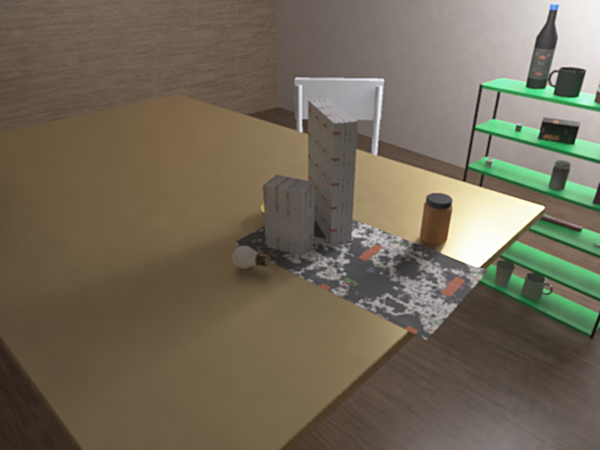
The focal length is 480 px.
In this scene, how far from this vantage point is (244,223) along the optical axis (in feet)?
3.957

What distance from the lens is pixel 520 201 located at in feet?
4.279

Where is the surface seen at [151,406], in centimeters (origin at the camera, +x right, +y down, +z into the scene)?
(-22.3, 27.2, 72.0)

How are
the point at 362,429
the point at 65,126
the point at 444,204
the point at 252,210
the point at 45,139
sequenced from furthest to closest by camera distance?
the point at 65,126 > the point at 45,139 > the point at 362,429 > the point at 252,210 > the point at 444,204

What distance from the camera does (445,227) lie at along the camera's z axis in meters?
1.084

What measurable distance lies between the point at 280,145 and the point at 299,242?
2.366 feet

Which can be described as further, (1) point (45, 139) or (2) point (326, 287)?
(1) point (45, 139)

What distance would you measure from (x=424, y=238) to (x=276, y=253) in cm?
34.7

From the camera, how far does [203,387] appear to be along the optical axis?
750 mm

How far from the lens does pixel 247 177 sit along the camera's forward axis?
4.780 ft

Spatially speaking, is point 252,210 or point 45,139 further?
point 45,139

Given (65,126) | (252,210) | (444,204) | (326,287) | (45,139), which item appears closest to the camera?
(326,287)

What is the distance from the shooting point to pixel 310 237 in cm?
109.3

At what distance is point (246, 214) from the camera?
1247mm

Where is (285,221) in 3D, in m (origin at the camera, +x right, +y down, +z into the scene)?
(-0.032, -0.007, 1.051)

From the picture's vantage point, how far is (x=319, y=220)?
3.875ft

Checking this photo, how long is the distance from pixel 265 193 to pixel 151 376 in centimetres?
44.2

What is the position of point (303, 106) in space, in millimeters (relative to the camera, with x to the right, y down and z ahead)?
(16, -575, 2325)

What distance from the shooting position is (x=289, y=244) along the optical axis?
3.524ft

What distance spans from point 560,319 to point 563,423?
55.1 cm

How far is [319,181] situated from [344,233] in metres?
0.137

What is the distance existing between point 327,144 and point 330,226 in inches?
7.40

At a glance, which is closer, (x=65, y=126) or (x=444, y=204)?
(x=444, y=204)
